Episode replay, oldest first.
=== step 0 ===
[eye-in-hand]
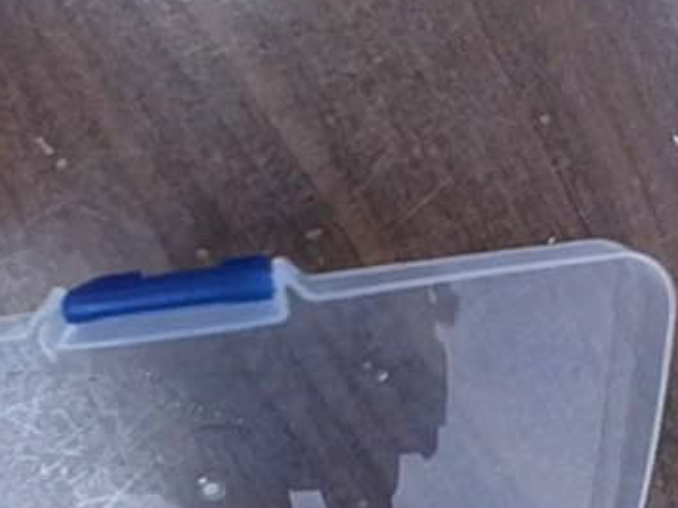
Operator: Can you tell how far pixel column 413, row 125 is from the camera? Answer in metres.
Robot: 0.106
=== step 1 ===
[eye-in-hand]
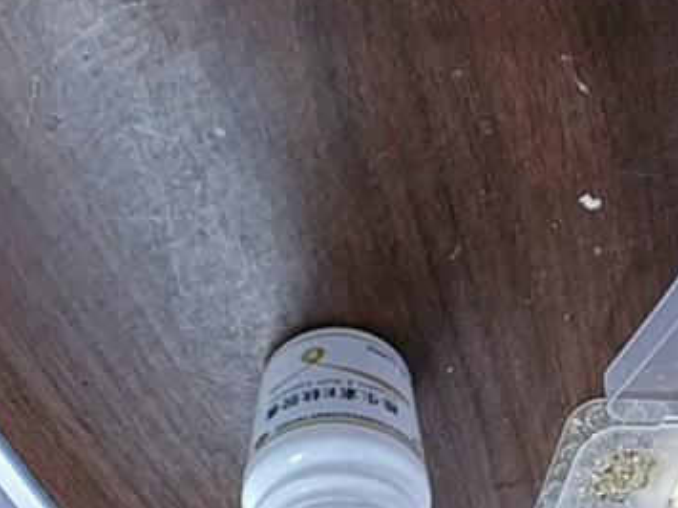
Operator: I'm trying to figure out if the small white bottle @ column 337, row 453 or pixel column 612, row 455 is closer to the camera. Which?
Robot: small white bottle @ column 337, row 453
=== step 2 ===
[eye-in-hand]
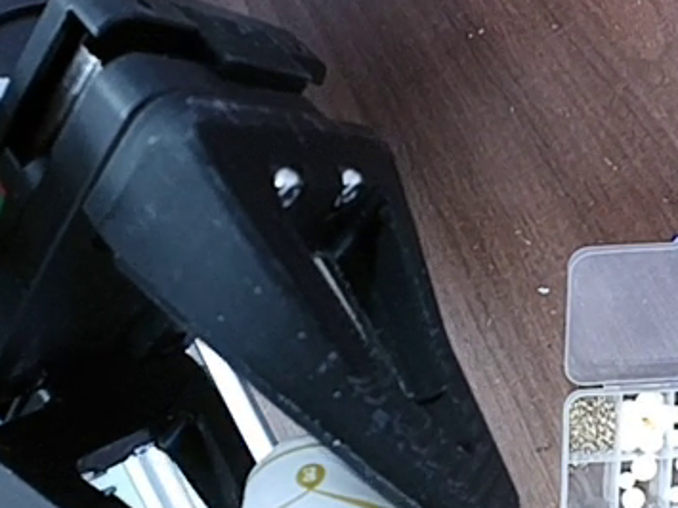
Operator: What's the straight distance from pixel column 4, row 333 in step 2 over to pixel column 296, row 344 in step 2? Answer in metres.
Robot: 0.050
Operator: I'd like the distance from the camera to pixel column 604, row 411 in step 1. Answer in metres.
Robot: 0.140
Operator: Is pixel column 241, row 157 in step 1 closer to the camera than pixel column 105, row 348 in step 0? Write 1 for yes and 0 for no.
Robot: 0
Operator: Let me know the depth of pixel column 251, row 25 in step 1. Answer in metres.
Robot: 0.113
